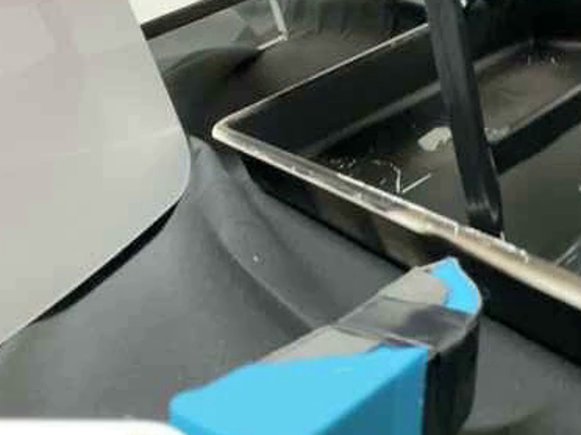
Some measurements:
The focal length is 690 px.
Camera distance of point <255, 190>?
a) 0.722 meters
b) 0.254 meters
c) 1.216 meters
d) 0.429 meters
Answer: d)
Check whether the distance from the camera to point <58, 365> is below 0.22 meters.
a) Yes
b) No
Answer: b)
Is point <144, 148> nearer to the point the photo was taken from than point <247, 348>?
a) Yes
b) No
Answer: b)
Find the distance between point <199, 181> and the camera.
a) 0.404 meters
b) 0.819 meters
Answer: a)
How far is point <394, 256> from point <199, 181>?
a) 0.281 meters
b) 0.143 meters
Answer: b)
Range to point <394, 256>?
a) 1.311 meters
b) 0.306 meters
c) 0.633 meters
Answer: b)
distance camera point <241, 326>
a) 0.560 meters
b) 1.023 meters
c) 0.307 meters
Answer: c)
